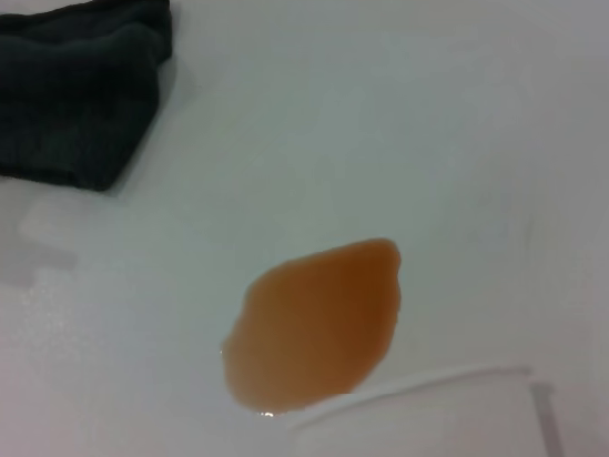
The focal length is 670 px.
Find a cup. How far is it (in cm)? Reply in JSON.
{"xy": [420, 439], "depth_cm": 22.6}
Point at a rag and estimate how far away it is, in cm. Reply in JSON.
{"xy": [56, 84], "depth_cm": 30.1}
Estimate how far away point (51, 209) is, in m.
0.298
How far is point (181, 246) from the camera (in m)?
0.277
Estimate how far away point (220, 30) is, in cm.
33.0
